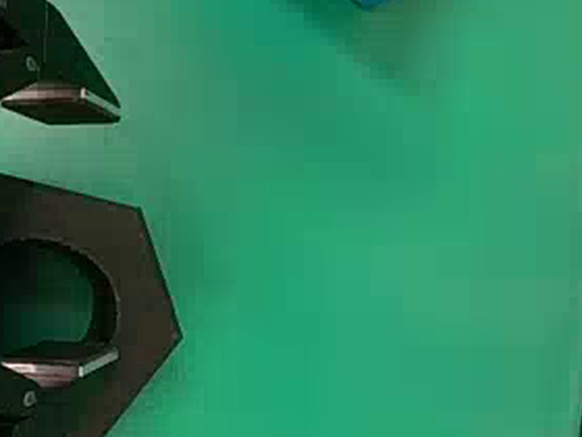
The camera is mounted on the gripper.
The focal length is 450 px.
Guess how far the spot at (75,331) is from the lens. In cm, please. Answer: About 19.4 cm
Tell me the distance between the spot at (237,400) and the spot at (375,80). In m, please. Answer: About 0.205 m
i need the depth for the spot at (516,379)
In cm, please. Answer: About 34.3 cm
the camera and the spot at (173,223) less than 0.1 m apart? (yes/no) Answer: No
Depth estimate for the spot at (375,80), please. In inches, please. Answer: About 11.2 in
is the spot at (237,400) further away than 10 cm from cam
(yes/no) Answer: Yes
